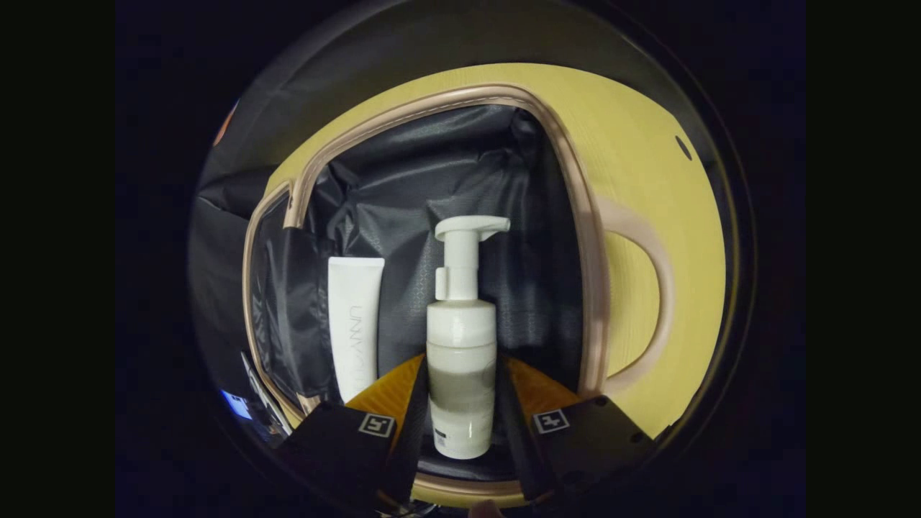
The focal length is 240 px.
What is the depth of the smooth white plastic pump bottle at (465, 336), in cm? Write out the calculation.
True size ≈ 3.6 cm
Endpoints: (427, 333), (496, 339)
Size in the image = sqrt((496 - 427)^2 + (339 - 333)^2) = 69 px
Depth = focal length * true size / size in the image = 240 * 3.6 / 69 = 12.5 cm
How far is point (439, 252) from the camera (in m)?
0.200
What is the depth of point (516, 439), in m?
0.065
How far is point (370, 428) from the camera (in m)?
0.062
